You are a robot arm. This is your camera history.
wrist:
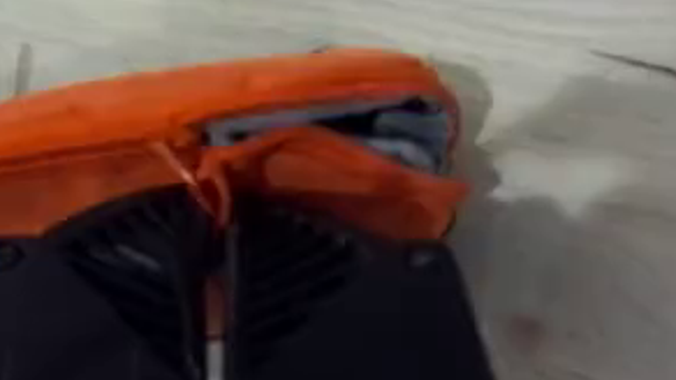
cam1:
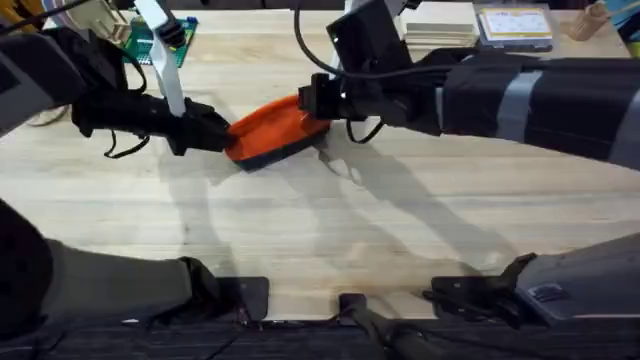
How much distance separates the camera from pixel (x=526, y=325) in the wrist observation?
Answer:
around 266 millimetres
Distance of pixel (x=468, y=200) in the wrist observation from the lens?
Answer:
around 270 millimetres
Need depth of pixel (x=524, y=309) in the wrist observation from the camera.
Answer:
around 266 millimetres
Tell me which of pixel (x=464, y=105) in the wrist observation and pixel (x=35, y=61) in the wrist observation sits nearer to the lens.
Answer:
pixel (x=464, y=105) in the wrist observation
